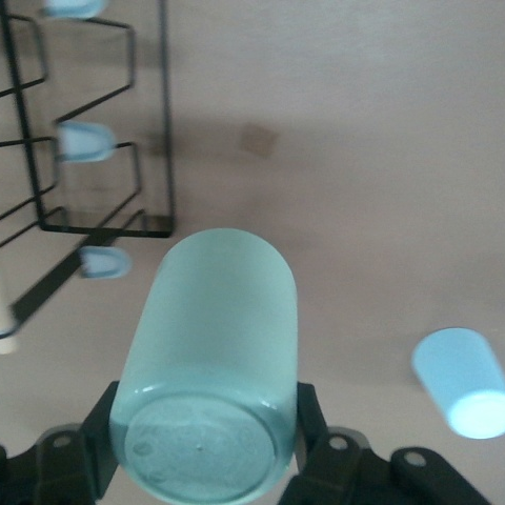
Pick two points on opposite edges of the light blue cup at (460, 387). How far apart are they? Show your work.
Actual span ≈ 6.8 cm
Opposite edges: (436, 403), (499, 364)
Span in the image = √((499 − 436)² + (403 − 364)²) = 74 px
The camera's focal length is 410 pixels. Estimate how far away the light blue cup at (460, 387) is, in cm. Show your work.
Distance = focal length × actual span / span in the image = 410 × 6.8 / 74 = 37.7 cm
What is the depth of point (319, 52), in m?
0.318
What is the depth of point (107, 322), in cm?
44.3
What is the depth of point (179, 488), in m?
0.133
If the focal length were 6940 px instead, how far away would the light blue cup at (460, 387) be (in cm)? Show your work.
Distance = focal length × actual span / span in the image = 6940 × 6.8 / 74 = 637.7 cm
